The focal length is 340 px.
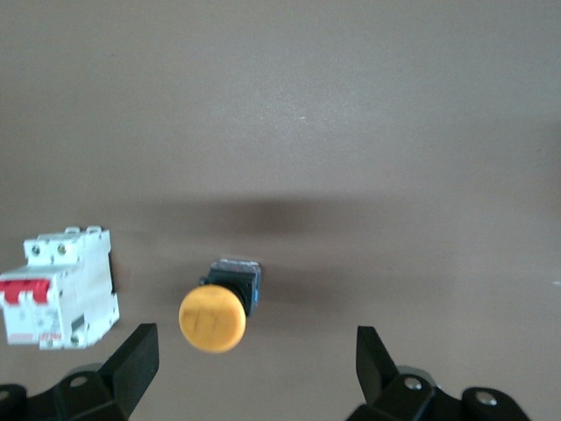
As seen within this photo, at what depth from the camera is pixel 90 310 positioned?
0.231 metres

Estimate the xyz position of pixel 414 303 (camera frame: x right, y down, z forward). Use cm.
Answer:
(10.5, 7.3, 27.0)

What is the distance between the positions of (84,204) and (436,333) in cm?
30.0

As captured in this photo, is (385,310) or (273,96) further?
(385,310)

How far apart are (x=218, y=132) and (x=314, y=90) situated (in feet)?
0.255

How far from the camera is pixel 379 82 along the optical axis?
249 millimetres

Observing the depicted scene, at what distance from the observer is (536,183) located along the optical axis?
0.256m

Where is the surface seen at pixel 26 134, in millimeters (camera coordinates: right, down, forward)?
(-198, -60, 259)

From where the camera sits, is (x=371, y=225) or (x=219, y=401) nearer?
(x=371, y=225)

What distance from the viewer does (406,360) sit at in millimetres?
277

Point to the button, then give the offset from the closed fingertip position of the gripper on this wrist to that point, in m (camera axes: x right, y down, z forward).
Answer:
[212, 318], offset (-0.029, 0.001, 0.027)

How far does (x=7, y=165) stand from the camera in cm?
26.2

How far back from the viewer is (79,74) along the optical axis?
9.94 inches

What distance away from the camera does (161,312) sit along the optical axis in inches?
10.86

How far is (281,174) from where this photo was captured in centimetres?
25.9

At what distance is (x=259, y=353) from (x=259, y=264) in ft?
0.250

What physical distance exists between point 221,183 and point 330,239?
95 millimetres
